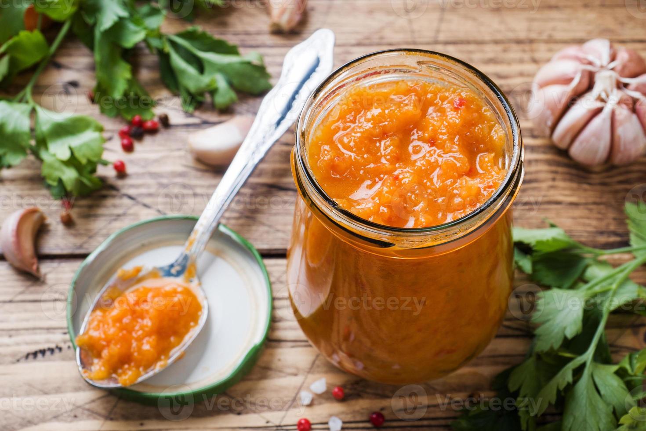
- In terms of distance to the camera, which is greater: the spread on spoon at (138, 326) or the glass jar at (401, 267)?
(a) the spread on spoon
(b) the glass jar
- a
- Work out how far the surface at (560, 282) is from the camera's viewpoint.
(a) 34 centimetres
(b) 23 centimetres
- a
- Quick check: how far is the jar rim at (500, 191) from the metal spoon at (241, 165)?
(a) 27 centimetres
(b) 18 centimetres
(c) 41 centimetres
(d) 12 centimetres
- d
